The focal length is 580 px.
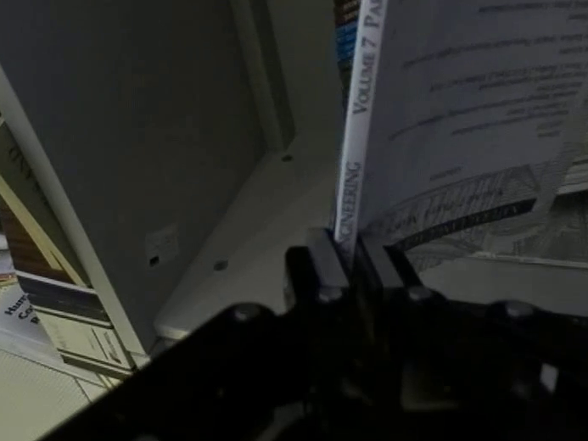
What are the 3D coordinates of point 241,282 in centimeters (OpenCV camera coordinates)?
(-5.1, 5.9, 54.9)

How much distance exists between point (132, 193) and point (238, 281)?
13.5 centimetres

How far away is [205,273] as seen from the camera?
570 millimetres

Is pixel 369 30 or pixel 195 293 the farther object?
pixel 195 293

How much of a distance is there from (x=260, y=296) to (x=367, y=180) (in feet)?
1.276

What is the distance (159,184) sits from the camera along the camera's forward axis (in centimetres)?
52.3

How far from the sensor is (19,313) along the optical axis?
2.278 feet

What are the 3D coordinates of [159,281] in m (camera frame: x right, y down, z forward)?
(-0.126, 0.057, 0.535)

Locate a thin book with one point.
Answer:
(478, 53)

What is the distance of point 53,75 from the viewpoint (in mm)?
395

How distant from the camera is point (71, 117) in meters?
0.415

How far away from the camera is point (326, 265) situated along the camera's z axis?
0.141 metres

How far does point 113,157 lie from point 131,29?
0.111 m

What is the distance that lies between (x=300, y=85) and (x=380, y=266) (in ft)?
1.930

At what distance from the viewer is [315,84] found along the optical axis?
2.296 ft

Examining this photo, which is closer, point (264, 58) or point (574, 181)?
point (574, 181)

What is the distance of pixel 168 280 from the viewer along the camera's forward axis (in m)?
0.549

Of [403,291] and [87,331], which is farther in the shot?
[87,331]
